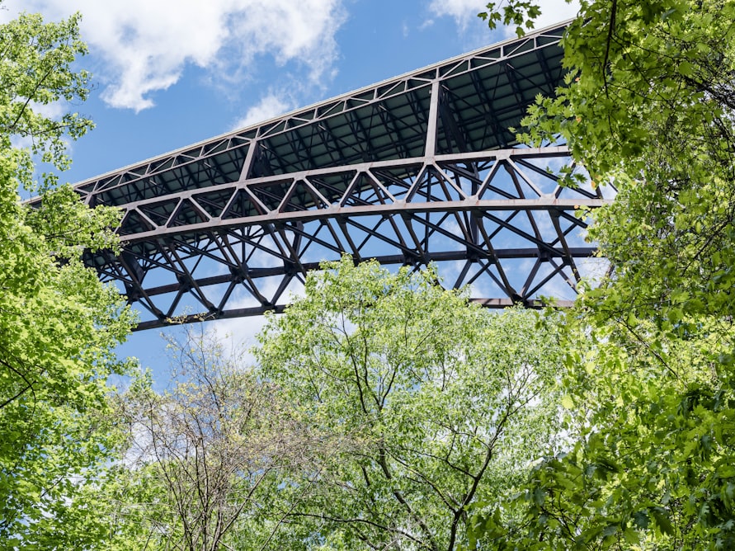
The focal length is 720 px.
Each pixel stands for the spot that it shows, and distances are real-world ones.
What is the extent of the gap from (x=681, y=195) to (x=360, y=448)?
9.11 meters

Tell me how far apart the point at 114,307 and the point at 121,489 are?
6195 mm

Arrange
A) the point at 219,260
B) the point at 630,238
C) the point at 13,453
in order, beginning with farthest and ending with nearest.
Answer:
the point at 219,260 → the point at 13,453 → the point at 630,238

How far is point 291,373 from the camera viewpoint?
697 inches

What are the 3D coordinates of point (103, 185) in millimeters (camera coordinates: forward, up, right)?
(35375, 4431, -12950)

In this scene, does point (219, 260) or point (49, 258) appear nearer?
point (49, 258)

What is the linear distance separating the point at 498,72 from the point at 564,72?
2.63 metres

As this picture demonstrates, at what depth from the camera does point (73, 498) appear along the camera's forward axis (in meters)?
14.5

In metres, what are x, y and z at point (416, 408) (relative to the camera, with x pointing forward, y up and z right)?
(15.10, -2.78, 1.01)

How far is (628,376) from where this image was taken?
294 inches

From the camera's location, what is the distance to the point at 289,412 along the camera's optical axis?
13744 mm

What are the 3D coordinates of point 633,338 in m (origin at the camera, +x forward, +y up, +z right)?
(9.03, -0.78, 3.31)

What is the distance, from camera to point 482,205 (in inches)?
888

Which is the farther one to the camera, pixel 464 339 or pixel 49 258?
pixel 464 339

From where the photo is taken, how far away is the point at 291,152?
33.7 meters

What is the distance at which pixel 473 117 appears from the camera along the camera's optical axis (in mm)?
30889

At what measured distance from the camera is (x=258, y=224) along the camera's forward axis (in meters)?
27.0

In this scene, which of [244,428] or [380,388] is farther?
[380,388]

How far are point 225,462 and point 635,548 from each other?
701 centimetres

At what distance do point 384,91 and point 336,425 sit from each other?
18.0 m

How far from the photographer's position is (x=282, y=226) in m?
27.5

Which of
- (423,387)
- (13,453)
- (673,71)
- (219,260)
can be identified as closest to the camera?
(673,71)

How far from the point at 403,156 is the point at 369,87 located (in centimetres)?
389
